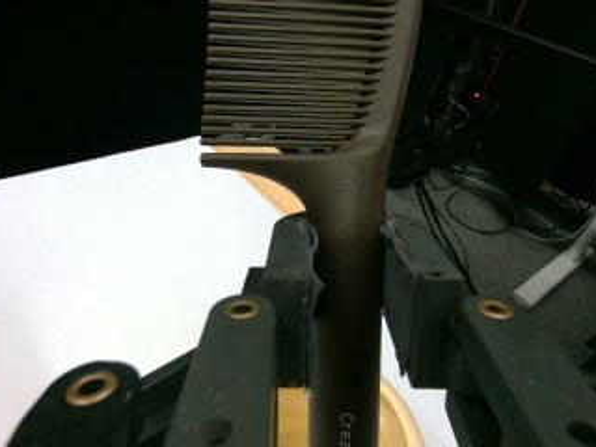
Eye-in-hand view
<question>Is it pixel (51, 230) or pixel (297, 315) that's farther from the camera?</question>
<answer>pixel (51, 230)</answer>
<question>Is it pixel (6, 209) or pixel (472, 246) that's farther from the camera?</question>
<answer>pixel (472, 246)</answer>
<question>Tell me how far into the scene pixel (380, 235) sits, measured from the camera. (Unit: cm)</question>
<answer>8.8 centimeters</answer>
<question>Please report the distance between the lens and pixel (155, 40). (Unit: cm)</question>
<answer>52.5 centimeters</answer>
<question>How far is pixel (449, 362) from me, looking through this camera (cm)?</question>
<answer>7.1 centimeters</answer>
